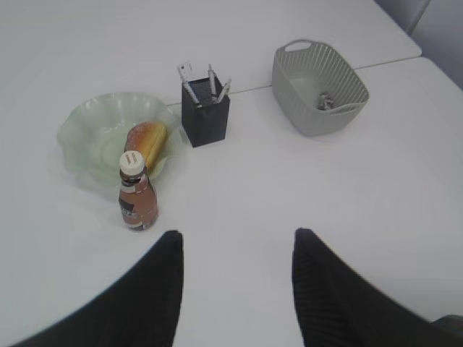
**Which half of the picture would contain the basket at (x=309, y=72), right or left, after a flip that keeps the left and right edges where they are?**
Right.

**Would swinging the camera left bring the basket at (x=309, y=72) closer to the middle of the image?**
No.

